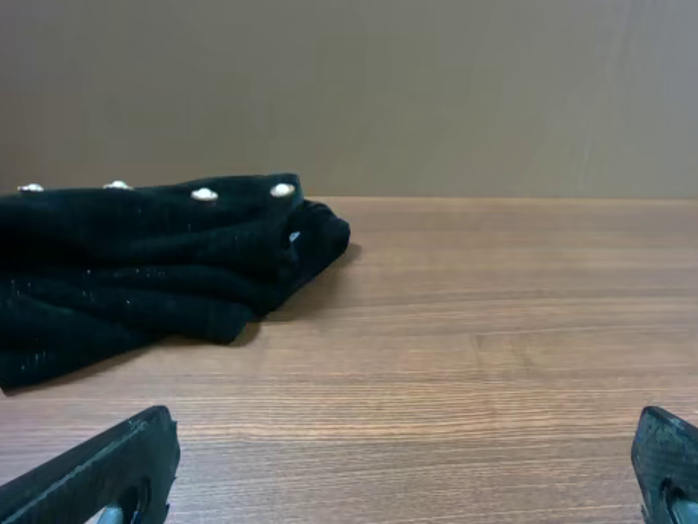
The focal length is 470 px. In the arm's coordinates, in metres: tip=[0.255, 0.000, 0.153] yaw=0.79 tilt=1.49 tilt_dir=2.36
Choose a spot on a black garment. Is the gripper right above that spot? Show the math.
Black garment: at (90, 270)
Spot straight below the gripper: below the picture
Offset right in the picture: about -0.229 m
Offset up in the picture: about 0.225 m
Picture right, in the arm's axes = (cos(yaw), sin(yaw)) = (cos(0.79), sin(0.79)) = (0.704, 0.710)
Picture up, in the arm's axes = (-sin(yaw), cos(yaw)) = (-0.710, 0.704)
Move = offset right * picture right + offset up * picture up = -0.229 * (0.704, 0.710) + 0.225 * (-0.710, 0.704) = (-0.321, -0.004) m
New position = tip + move = (0.255, 0.000) + (-0.321, -0.004) = (-0.066, -0.004) m
Distance to move = sqrt((-0.321)^2 + (-0.004)^2) = 0.321 m
Lined up (within 0.02 m)? 0.321 >= 0.02, so no
